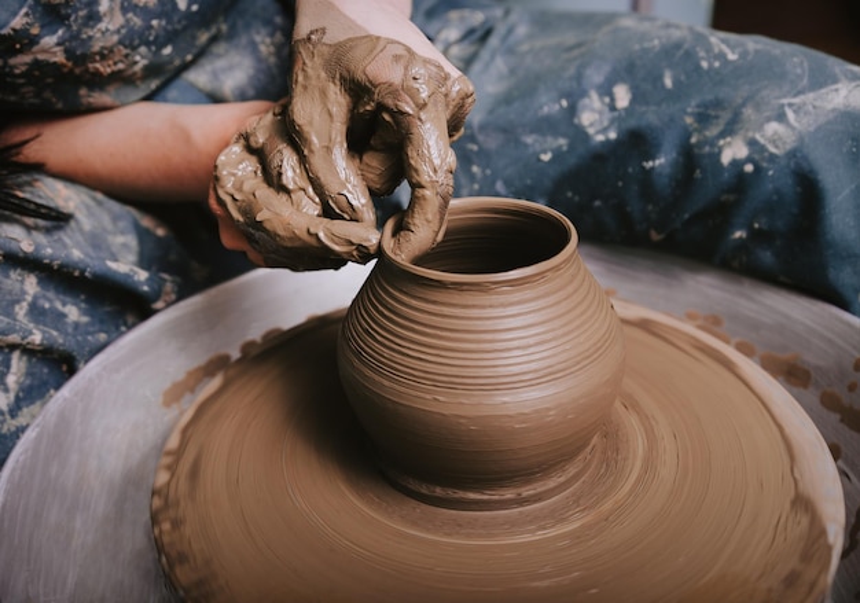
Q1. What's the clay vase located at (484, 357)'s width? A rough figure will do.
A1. 16 centimetres

